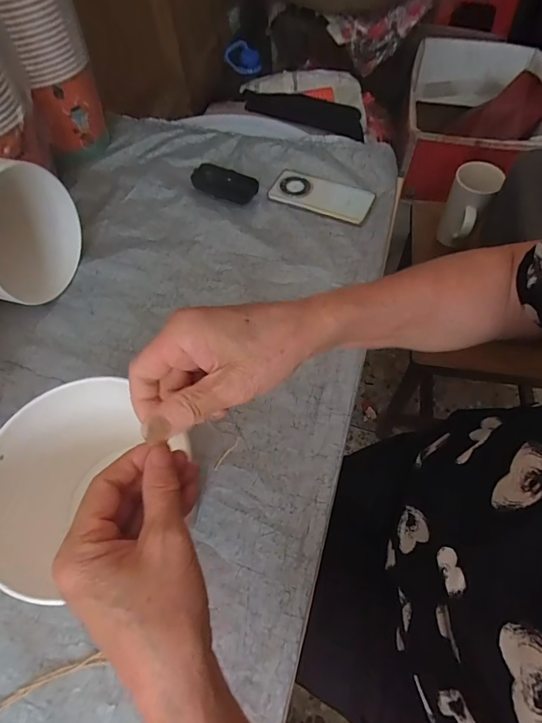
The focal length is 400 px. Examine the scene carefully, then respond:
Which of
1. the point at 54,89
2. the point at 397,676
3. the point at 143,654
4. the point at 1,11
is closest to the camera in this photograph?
the point at 143,654

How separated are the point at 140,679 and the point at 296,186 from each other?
25.49 inches

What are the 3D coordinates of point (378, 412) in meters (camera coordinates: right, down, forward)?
(0.305, 0.145, 1.137)

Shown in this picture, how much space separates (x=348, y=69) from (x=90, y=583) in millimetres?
1330

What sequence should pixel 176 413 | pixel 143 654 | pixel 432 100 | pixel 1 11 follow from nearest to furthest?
pixel 143 654 < pixel 176 413 < pixel 1 11 < pixel 432 100

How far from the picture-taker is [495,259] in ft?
1.10

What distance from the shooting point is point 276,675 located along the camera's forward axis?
0.35m

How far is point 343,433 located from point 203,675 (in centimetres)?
29.2

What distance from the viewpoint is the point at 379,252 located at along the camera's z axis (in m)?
0.60

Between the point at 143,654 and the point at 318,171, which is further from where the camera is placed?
the point at 318,171

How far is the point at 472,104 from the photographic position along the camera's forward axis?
1.50 meters

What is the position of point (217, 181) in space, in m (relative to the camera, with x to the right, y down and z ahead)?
(-0.087, -0.294, 0.654)

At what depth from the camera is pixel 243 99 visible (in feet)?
3.23

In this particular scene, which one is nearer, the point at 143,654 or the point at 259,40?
the point at 143,654

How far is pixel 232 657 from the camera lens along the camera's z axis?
13.96 inches

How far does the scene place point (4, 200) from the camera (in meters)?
0.48

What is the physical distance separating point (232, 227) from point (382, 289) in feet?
1.21

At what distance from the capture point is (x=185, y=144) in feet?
2.33

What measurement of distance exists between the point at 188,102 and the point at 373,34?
0.54 m

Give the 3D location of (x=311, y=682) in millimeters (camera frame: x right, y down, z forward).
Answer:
(41, 321, 400)

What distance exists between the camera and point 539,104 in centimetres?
126.0

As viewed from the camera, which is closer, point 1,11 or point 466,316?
point 466,316

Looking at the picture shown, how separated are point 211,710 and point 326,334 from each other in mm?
205
